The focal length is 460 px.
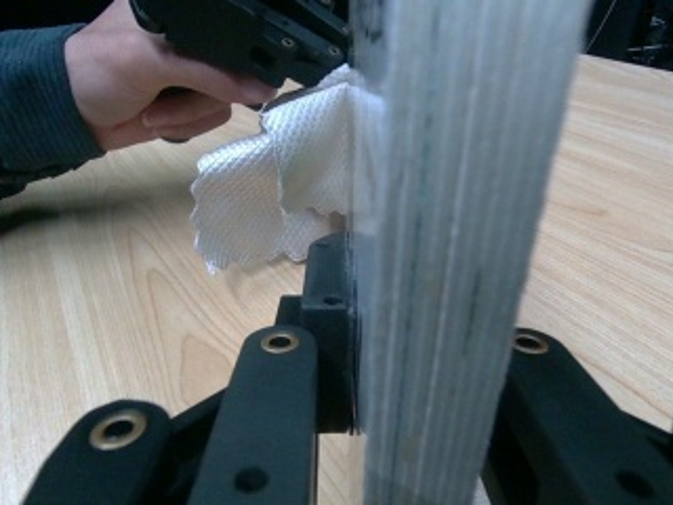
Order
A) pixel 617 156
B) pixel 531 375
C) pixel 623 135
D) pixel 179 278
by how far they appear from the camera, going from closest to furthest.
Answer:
pixel 531 375
pixel 179 278
pixel 617 156
pixel 623 135

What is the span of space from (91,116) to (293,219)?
11.6 cm

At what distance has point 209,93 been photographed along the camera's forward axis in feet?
0.69

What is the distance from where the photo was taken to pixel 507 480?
2.62 inches

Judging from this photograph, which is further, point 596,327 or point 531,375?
point 596,327

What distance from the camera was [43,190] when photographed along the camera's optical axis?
12.99 inches

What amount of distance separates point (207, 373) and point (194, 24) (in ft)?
0.47

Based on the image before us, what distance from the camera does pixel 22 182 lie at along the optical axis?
257mm

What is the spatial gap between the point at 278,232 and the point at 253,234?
1.2 cm

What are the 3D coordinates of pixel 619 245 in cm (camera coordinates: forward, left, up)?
(23.2, -14.3, 0.4)

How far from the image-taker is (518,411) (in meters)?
0.06

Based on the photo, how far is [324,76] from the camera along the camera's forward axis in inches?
7.81

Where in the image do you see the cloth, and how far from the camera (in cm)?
(274,179), 20.5 cm

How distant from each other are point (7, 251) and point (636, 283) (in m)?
0.34

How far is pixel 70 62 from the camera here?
0.21 metres

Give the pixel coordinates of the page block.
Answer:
[459, 211]

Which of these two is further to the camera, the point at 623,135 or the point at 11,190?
the point at 623,135

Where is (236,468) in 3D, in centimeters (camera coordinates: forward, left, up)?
(4.9, 1.1, -2.3)

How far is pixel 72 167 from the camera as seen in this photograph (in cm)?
26.1
